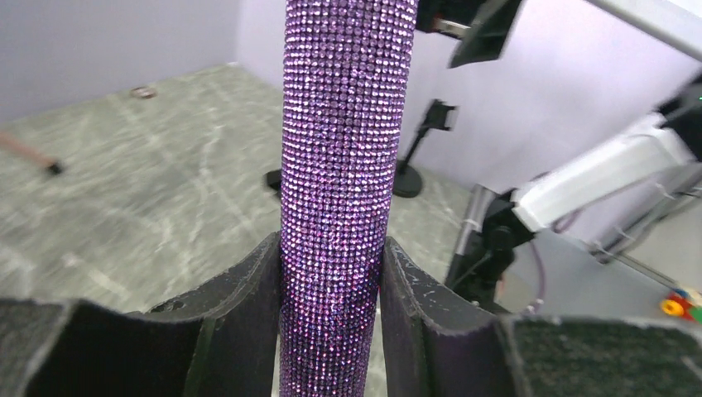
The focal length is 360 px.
- Estimate the distance between the camera and the surface at <609, 231>.
- around 75.1cm
- Let me know the depth of the surface at <64, 241>.
- around 43.0cm
- Give the depth of the surface at <459, 272> relative to the camera.
- around 59.3cm
- In this photo, does the surface at <670, 145> lie less than 20cm from the point the shot was taken from? Answer yes or no.
- no
- How much distance separates the camera from the surface at <88, 268>?
- around 41.6cm
- For this image, determine the depth of the surface at <68, 41>.
- around 57.2cm
